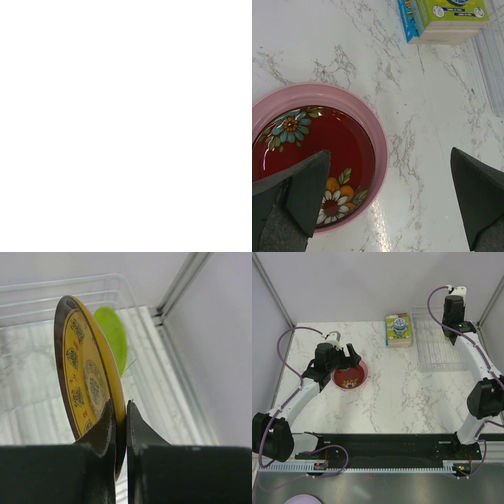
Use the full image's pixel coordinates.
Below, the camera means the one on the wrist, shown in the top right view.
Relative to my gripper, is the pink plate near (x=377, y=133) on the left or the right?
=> left
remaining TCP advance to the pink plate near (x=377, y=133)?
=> 11.7 cm
